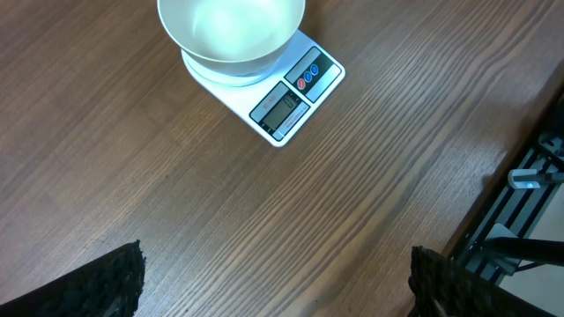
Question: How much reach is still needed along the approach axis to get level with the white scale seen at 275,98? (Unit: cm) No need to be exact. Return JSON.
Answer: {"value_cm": 31}

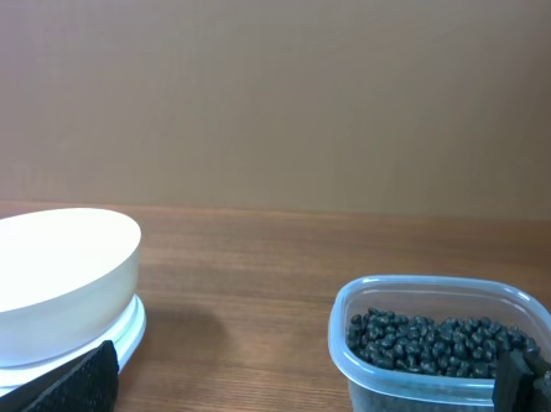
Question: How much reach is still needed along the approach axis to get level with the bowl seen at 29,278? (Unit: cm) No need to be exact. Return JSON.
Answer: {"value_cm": 24}

